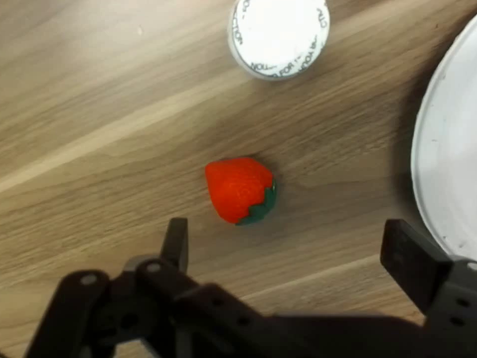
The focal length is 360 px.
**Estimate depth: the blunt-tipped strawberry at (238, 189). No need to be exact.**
About 22 cm

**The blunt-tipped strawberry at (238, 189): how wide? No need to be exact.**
About 4 cm

